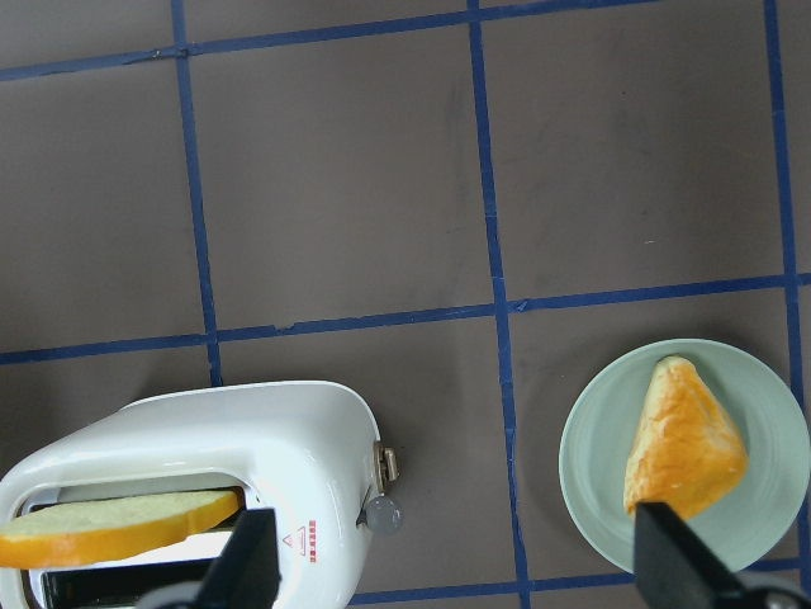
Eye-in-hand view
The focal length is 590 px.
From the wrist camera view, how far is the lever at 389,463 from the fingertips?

Something like 303 mm.

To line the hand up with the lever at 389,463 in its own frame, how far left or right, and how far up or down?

You'd move 27 mm left and 92 mm down.

